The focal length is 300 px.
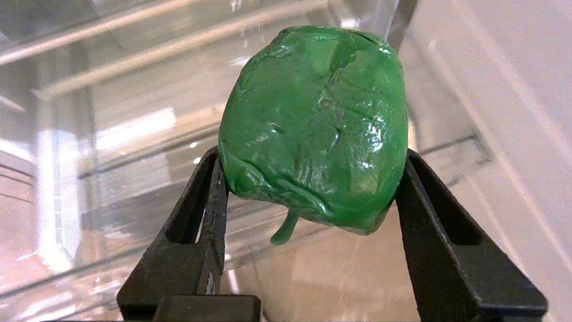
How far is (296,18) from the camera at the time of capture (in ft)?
1.288

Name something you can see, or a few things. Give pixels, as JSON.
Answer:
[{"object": "green food", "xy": [315, 126]}]

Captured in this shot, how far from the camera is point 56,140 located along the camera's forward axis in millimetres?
396

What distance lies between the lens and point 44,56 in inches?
12.38

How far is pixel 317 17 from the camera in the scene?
403 millimetres

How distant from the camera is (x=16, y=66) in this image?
31.3 cm
